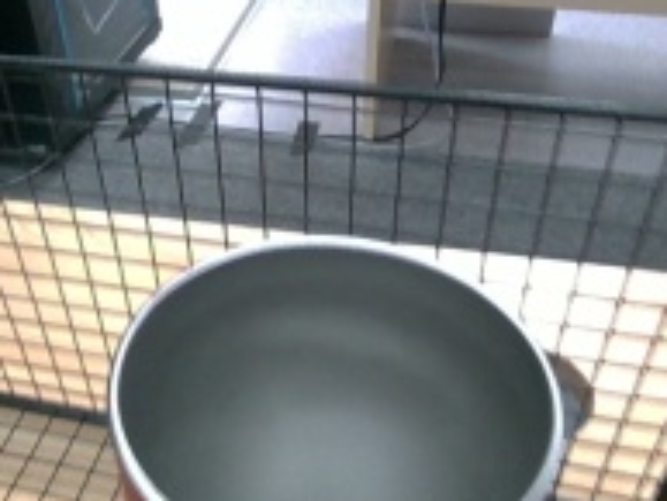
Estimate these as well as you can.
From where this photo was taken, how far away is the spot at [623, 350] (metres)? Number only.
=> 0.342
Tell me the distance from the camera to the spot at [575, 305]. (Unit: metres) Number only.
=> 0.362
Please report the distance between the lens and the spot at [454, 53]. (Unit: metres) Number only.
=> 2.064
